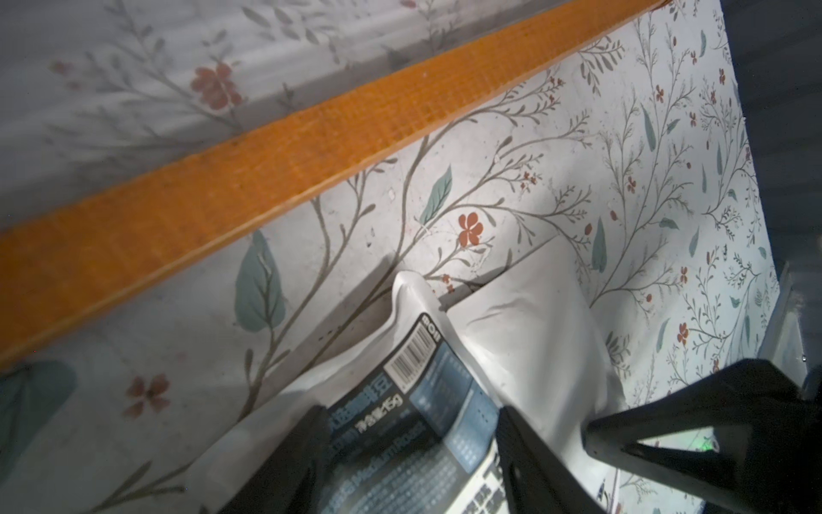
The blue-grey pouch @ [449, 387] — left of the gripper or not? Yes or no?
no
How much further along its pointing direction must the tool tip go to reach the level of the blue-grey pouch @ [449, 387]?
0.014 meters
